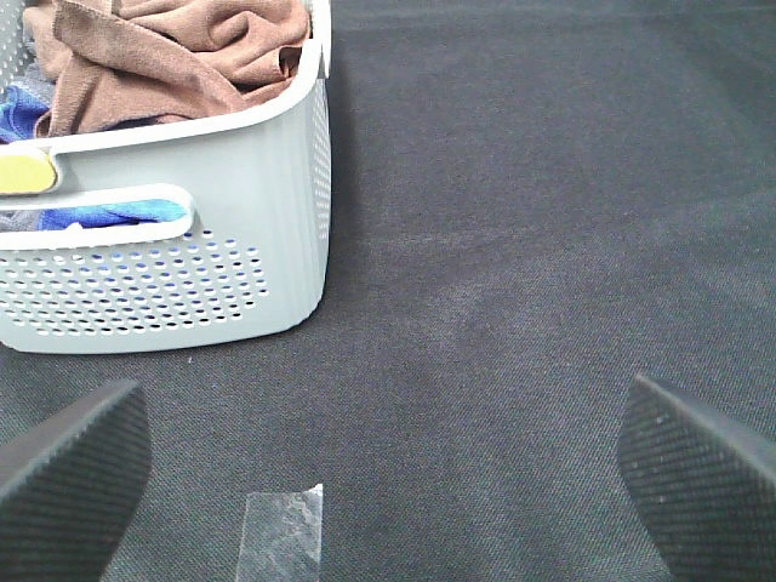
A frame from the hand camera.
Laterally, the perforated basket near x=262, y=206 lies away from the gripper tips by 6.3cm left.
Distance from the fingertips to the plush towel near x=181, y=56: 39.9cm.
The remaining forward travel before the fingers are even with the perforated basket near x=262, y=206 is 21.2cm.
